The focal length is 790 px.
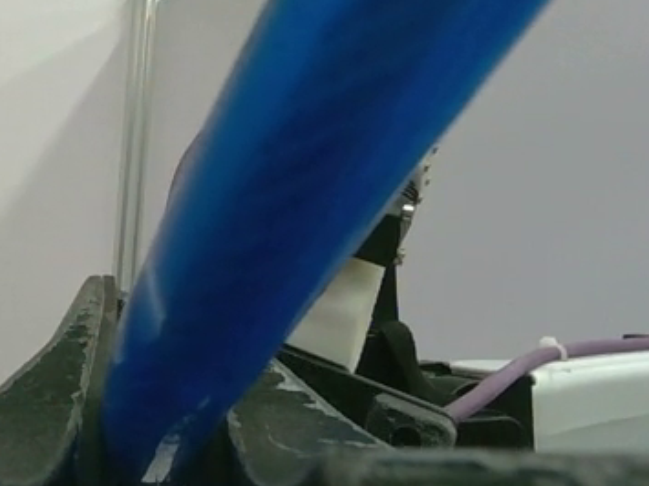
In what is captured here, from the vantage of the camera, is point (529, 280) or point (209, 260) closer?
point (209, 260)

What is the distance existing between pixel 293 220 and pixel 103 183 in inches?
43.75

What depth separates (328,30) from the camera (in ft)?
0.201

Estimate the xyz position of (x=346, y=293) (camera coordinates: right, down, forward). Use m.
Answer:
(0.007, 0.019, 0.315)

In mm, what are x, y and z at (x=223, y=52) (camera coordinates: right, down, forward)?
(-149, -280, 1139)

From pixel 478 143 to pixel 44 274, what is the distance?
0.575 metres

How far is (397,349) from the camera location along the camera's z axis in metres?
0.339

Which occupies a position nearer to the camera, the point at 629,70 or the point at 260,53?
the point at 260,53

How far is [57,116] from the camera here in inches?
41.02

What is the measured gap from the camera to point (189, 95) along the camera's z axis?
116.0 centimetres

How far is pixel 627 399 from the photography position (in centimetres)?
42.0

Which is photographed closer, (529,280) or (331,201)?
(331,201)

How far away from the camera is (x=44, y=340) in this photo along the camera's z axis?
1.027 meters

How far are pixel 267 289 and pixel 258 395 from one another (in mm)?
20

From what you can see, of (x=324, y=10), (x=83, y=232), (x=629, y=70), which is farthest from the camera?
(x=83, y=232)

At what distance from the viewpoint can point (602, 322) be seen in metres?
0.886

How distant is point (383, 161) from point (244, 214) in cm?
1.3

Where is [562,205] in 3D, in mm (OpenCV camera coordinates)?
(247, -42, 911)

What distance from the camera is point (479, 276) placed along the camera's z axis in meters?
0.941

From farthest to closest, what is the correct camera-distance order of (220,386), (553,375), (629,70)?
(629,70)
(553,375)
(220,386)

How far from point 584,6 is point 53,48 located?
65.9cm

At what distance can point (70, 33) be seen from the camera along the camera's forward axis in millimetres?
1060
